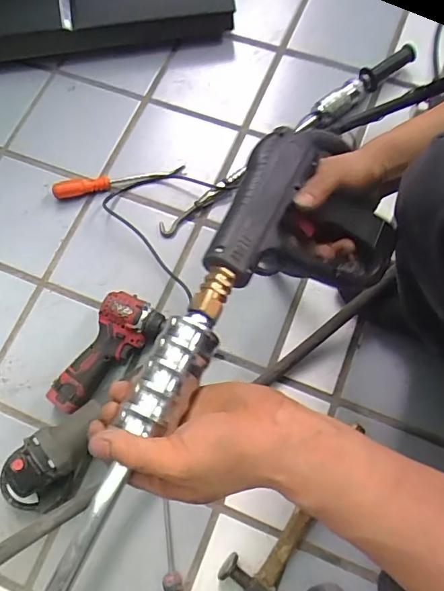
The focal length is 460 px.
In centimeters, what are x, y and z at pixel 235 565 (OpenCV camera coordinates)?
(1.8, 36.3, 62.0)

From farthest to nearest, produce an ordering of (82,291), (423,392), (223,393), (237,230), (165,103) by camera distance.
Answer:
(165,103) > (82,291) > (423,392) > (237,230) > (223,393)

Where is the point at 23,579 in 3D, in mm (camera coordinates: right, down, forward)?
(-287, 410, 667)

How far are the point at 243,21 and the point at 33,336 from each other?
736mm

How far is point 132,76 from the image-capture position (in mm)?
1018

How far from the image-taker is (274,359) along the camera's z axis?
74.5cm

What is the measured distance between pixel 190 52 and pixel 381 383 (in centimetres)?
73.6

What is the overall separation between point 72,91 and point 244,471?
3.177 feet

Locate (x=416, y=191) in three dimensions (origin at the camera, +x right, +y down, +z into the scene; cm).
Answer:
(15.6, -8.4, 37.2)

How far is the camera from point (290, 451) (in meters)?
0.284

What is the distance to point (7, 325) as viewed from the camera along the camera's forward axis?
805 millimetres

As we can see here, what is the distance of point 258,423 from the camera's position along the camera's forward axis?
0.296 metres

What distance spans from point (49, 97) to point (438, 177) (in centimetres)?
88.7

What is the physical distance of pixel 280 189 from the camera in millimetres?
419

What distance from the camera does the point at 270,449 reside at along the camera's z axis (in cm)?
28.3

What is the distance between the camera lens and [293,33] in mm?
946

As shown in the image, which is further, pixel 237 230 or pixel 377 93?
pixel 377 93

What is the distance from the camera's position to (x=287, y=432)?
0.963 ft

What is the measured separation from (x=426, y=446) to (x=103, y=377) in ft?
1.636

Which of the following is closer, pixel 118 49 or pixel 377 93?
pixel 377 93

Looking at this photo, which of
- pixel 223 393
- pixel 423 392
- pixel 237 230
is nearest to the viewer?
pixel 223 393

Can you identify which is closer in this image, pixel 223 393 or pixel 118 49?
pixel 223 393

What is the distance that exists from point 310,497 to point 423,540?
7.3 centimetres
